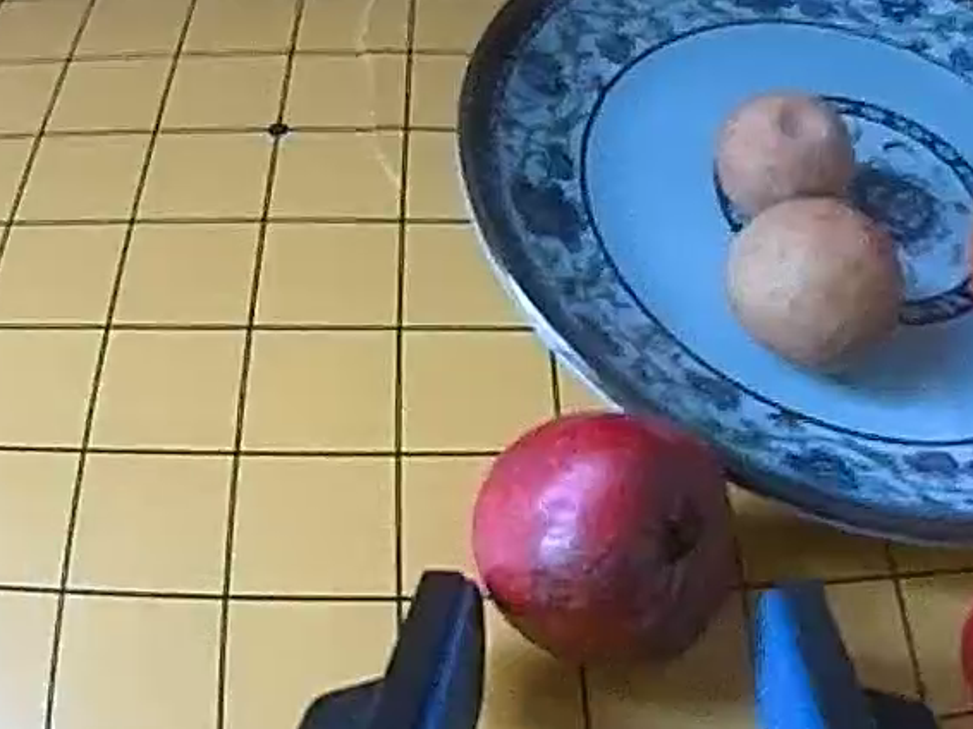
> From the camera's view, which of the two is not the leftmost: the dark red apple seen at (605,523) or the small brown fruit seen at (815,289)?
the small brown fruit
> Viewing this photo on a small screen that starts at the top and scrolls down, which of the small brown fruit seen at (815,289) or the dark red apple comes into view last?
the dark red apple
> If a robot misplaced the small brown fruit seen at (815,289) onto the dark red apple's location, which direction in the image fixes it, left or right?
right
> Reading the image line by line, starting at the top like a page of text, which of the small brown fruit seen at (815,289) or the dark red apple comes earlier?
the small brown fruit
